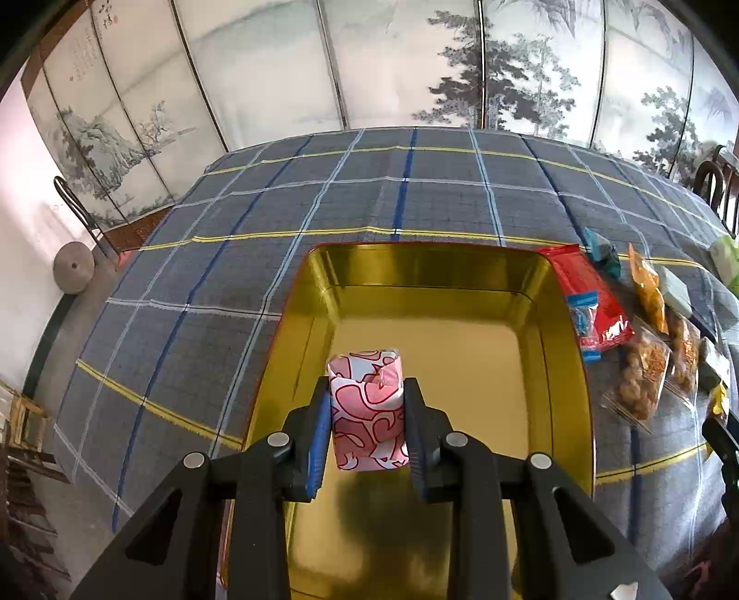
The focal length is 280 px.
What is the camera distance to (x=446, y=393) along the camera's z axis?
174mm

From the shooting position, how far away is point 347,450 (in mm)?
105

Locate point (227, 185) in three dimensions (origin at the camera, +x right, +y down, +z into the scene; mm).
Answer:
(-246, -223, 417)

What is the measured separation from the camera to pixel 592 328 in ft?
0.517

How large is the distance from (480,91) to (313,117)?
23.44 inches

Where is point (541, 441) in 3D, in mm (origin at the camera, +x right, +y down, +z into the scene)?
(108, 80, 140)

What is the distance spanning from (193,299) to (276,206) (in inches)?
6.28

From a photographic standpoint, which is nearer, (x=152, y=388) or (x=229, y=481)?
(x=229, y=481)

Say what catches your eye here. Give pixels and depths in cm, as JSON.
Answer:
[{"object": "checked cloth", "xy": [369, 193], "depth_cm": 32.0}, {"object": "gold tin", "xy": [462, 351], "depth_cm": 19.0}]

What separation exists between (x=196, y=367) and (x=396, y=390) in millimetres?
195

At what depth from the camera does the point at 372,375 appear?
10.8cm

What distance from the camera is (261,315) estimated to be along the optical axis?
236 millimetres

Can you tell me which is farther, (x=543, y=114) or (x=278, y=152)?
(x=543, y=114)

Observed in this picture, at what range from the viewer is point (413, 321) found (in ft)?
0.683

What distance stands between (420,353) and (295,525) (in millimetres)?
143

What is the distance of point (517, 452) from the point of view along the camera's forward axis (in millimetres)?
143

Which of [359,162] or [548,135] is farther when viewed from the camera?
[548,135]

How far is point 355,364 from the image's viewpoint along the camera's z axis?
4.33 inches
